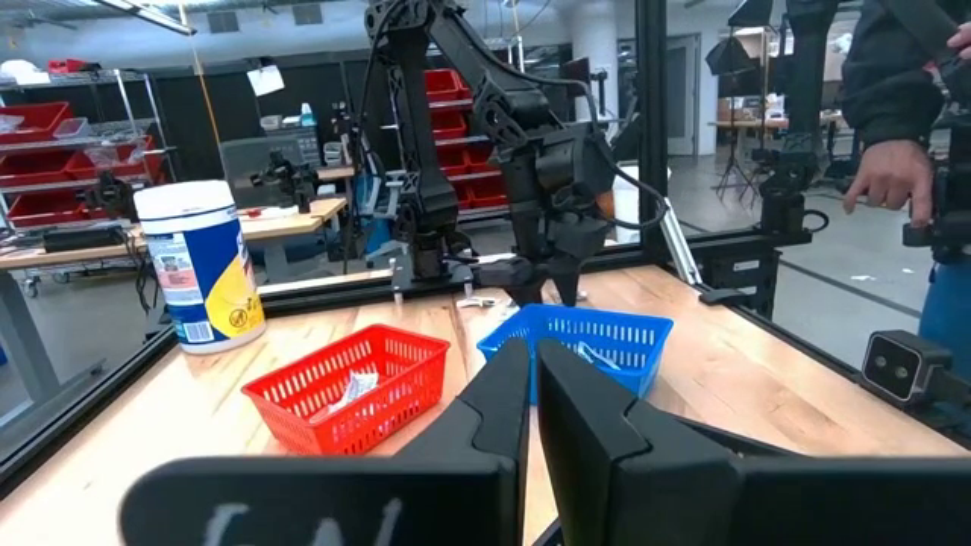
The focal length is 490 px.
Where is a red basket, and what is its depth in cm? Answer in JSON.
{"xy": [295, 393], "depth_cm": 44.0}
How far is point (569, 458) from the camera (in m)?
0.08
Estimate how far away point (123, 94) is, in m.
3.47
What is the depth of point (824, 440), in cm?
36.2
